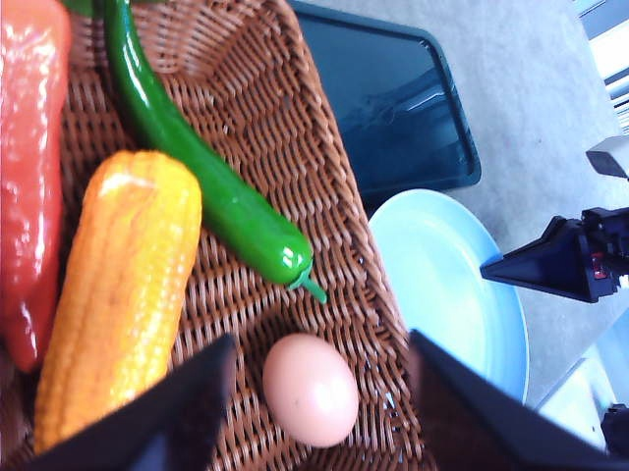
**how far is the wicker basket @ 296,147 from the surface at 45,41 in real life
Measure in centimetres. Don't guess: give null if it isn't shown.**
~12.6 centimeters.

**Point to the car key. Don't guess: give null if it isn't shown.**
null

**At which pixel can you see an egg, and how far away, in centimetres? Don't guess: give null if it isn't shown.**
310,391, 21.0 centimeters

